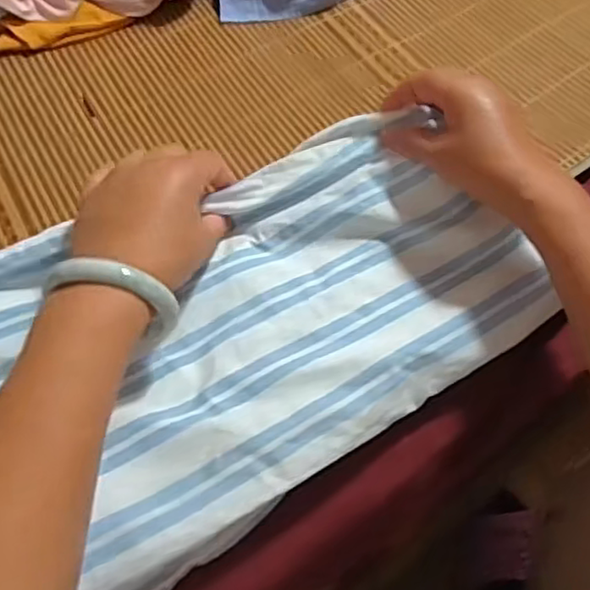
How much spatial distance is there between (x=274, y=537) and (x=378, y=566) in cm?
16.5

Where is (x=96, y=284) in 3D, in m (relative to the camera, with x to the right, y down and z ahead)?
(-0.102, -0.010, 0.386)

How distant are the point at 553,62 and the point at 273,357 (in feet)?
1.238

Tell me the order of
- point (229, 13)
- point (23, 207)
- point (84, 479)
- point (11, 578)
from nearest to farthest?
1. point (11, 578)
2. point (84, 479)
3. point (23, 207)
4. point (229, 13)

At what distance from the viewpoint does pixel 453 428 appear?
46.8 cm

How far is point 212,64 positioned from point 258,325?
284mm

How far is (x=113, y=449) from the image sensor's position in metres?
0.417

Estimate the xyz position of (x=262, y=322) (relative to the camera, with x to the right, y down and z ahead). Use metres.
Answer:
(-0.017, 0.014, 0.455)

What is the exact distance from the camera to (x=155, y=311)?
399 millimetres

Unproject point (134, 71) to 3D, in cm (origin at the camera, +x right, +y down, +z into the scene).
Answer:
(-14.3, -20.7, 61.0)

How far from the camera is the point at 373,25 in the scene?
61.8cm

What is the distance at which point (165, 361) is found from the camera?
45.2 cm

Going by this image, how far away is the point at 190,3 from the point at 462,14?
0.900 feet

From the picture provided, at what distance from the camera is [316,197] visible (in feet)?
1.593

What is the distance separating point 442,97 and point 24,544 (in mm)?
326

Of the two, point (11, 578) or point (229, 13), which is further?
point (229, 13)

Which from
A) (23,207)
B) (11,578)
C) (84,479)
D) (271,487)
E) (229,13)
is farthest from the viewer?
(229,13)

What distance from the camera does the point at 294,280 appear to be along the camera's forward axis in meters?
0.467

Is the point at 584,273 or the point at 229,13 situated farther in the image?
the point at 229,13

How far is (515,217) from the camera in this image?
0.401 meters

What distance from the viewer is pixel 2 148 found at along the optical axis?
0.580 metres

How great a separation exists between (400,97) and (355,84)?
0.468 feet
